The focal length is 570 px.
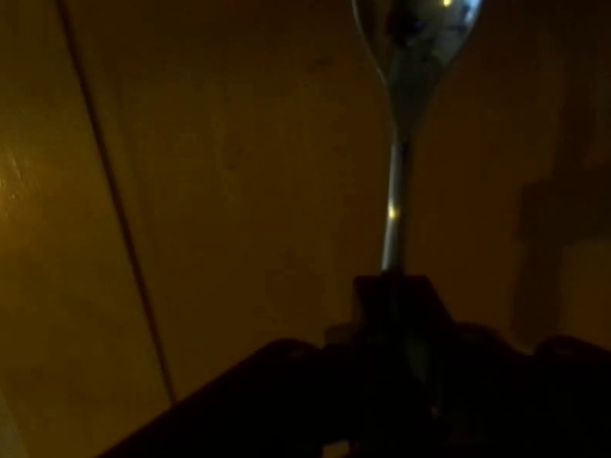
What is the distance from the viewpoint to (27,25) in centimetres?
19.5

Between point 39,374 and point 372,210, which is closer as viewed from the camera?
point 372,210

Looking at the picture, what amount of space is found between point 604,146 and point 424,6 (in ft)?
0.31

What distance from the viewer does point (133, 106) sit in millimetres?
202

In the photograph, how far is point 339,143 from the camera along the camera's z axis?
7.90 inches

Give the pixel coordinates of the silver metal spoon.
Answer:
(399, 138)

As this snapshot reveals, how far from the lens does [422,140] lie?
19.8cm

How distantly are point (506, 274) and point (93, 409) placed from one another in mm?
186

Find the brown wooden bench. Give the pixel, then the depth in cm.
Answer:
(236, 192), 21.0 cm

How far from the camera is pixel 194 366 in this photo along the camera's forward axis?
239 millimetres

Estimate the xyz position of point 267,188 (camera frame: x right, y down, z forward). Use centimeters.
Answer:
(-1.4, -1.5, 20.9)

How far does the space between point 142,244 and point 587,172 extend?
164 millimetres

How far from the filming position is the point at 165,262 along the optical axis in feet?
0.73

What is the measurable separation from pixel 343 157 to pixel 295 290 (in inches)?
2.21

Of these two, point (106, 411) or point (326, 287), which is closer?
point (326, 287)

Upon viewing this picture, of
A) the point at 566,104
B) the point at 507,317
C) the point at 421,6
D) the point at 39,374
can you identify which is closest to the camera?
the point at 421,6

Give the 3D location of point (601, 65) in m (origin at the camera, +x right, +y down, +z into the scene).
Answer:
(0.095, -0.053, 0.185)

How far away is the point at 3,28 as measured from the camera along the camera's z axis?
7.72 inches

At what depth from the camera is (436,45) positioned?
0.456 ft
